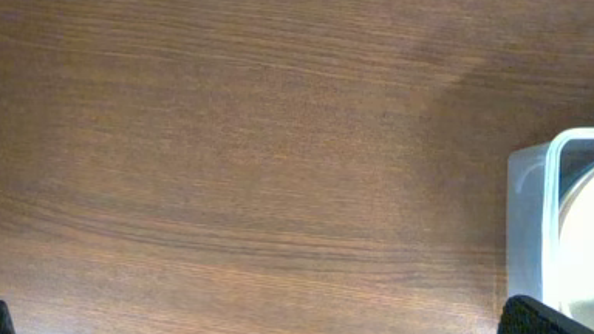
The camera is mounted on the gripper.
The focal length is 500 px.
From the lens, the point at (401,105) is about 44.2 centimetres away.
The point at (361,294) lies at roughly 44.0 centimetres from the camera.
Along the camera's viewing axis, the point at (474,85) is 44.2 centimetres out.
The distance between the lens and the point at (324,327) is 43.9 centimetres.
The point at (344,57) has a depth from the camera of 44.3 centimetres.
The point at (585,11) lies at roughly 44.2 centimetres from the camera.
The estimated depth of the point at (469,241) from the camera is 44.0 centimetres.
